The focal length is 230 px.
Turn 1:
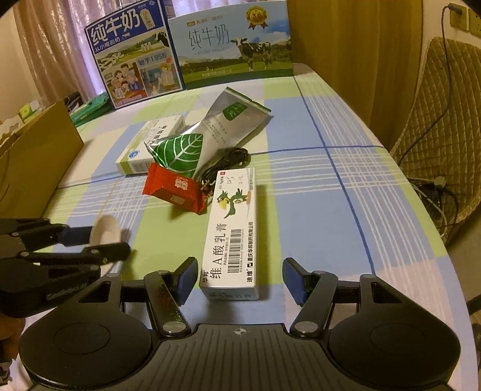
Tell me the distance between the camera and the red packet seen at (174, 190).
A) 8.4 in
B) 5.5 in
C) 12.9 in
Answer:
A)
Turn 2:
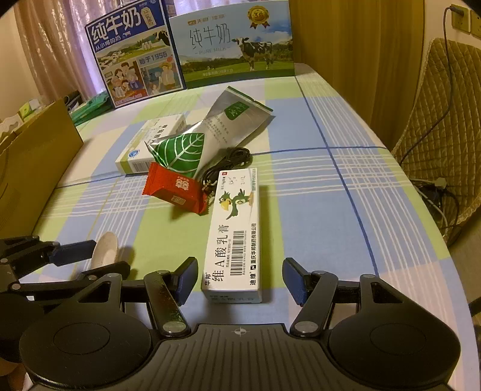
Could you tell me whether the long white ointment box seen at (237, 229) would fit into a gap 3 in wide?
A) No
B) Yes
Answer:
B)
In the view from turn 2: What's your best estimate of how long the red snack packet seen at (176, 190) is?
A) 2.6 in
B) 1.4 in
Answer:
A)
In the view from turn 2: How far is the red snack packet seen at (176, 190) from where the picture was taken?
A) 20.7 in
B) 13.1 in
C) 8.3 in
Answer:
C)
